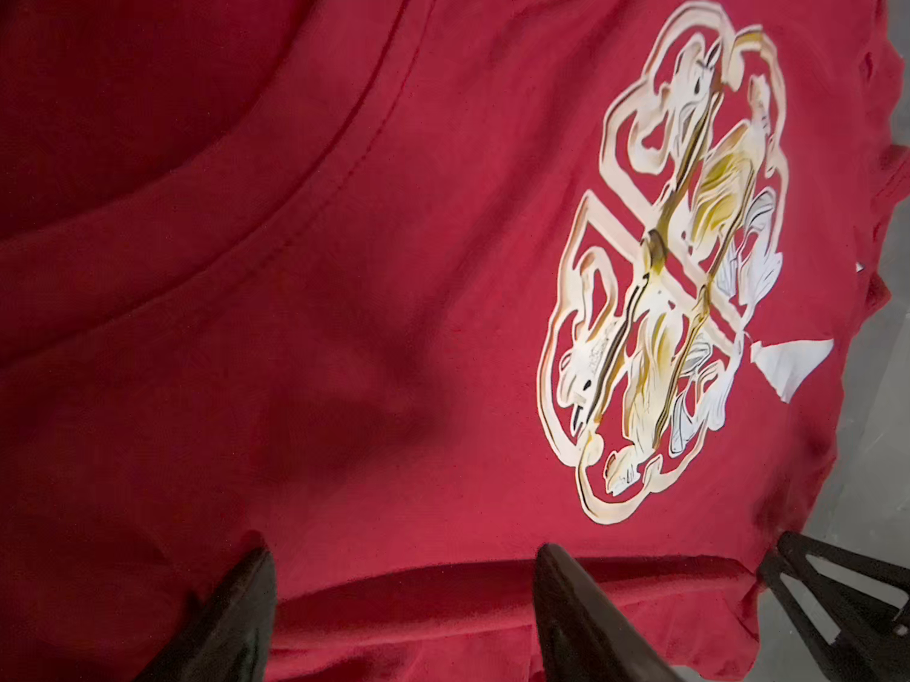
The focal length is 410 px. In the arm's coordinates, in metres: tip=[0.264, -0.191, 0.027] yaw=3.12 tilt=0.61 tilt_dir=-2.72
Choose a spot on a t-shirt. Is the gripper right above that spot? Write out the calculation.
T-shirt: pixel (399, 291)
Going straight down, the gripper lands at: (360, 534)
Error right in the picture ≈ 0.013 m
Error up in the picture ≈ 0.061 m
Picture right, in the arm's axes = (cos(yaw), sin(yaw)) = (cos(3.12), sin(3.12)) = (-1.000, 0.022)
Picture up, in the arm's axes = (-sin(yaw), cos(yaw)) = (-0.022, -1.000)
Move = error right * picture right + error up * picture up = 0.013 * (-1.000, 0.022) + 0.061 * (-0.022, -1.000) = (-0.014, -0.061) m
New position = tip + move = (0.264, -0.191) + (-0.014, -0.061) = (0.250, -0.252) m
Length of the move = sqrt((-0.014)^2 + (-0.061)^2) = 0.063 m
Lined up (within 0.02 m)? 0.063 >= 0.02, so no
